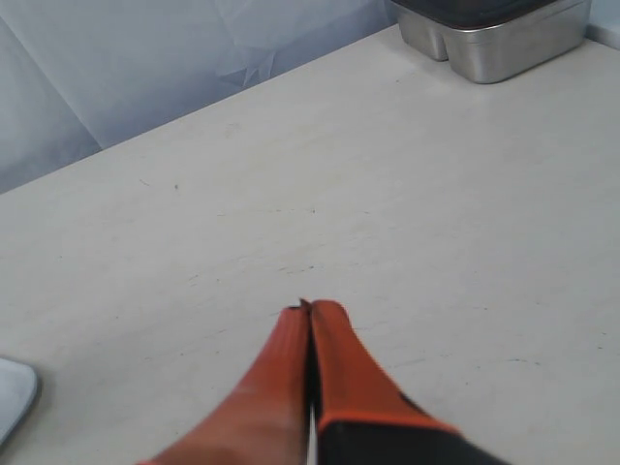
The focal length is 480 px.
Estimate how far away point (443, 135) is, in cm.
43.6
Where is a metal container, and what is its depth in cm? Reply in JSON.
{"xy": [493, 34], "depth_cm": 43.2}
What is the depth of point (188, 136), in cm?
61.1
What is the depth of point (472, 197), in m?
0.364
